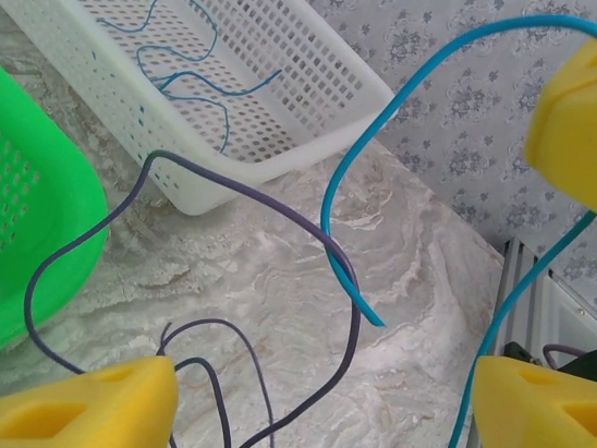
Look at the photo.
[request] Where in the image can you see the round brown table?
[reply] This image doesn't seem to have a round brown table in it.
[request] how much deeper in the frame is the spot at column 320, row 362 than the spot at column 499, row 412
[reply] Roughly 10.0 inches.
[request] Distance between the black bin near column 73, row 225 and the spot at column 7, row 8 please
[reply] I can't find the black bin in this picture.
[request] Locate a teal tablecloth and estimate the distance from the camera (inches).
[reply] I don't see a teal tablecloth.
[request] Locate the table and estimate the distance from the camera (inches).
[reply] column 433, row 274, 18.6 inches
[request] I'd like to know which is nearer the camera: the spot at column 502, row 273 or the spot at column 146, row 268.
[reply] The spot at column 146, row 268, it seems.
